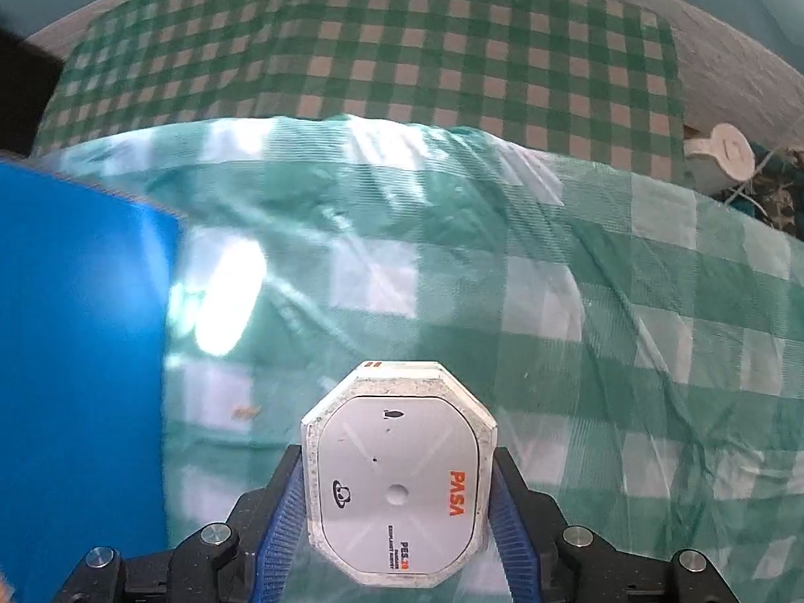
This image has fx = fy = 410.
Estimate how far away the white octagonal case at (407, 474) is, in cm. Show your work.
Real span ≈ 5.1 cm
Opposite edges: (304, 474), (490, 474)
Span in the image = 490 - 304 = 186 px
Distance = focal length × real span / span in the image = 410 × 5.1 / 186 = 11.2 cm
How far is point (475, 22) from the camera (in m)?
0.433
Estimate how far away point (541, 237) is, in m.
0.147
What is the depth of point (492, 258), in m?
0.151
